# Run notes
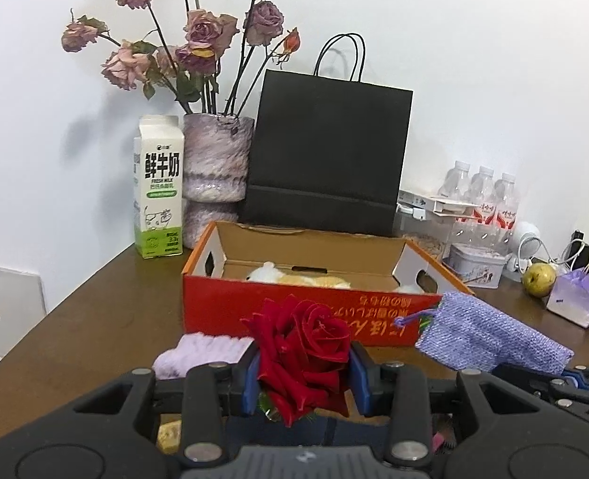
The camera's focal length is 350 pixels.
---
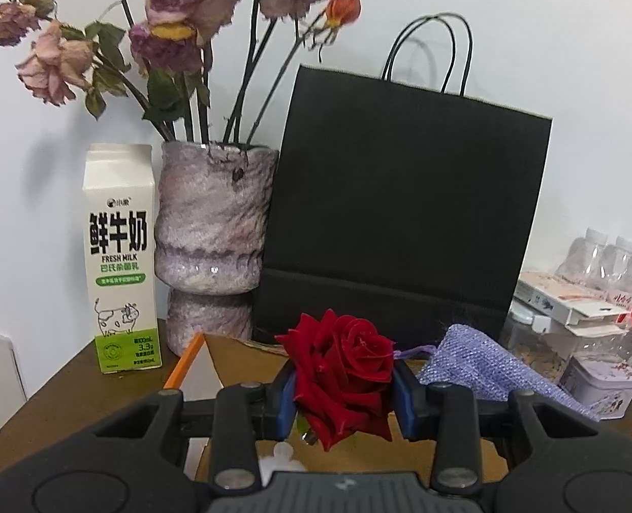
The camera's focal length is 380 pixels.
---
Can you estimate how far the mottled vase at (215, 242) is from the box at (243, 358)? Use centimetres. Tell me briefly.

Estimated: 11.2 cm.

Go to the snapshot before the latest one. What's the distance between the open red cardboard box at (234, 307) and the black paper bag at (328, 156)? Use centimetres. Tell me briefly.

Around 32.5 cm, point to point.

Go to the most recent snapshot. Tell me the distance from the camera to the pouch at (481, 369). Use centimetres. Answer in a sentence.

Its depth is about 15.9 cm.

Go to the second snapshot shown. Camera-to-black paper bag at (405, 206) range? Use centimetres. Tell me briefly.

34.2 cm.

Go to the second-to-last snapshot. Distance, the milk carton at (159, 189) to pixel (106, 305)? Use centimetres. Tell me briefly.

Best guess: 21.4 cm.

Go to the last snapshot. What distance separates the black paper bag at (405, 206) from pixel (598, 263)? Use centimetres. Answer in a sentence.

My estimate is 32.8 cm.

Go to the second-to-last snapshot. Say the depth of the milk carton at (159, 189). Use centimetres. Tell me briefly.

Around 53.0 cm.

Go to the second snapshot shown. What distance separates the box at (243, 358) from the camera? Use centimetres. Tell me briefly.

About 34.3 cm.

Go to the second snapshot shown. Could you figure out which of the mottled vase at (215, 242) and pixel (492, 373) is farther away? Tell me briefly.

Looks like the mottled vase at (215, 242).

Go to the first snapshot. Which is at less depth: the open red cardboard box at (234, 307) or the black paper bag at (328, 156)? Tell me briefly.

Closer: the open red cardboard box

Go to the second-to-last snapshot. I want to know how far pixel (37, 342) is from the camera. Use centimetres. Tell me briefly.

Somewhere near 28.7 cm.

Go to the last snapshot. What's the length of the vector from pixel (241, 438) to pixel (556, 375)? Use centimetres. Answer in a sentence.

They're about 43.9 cm apart.

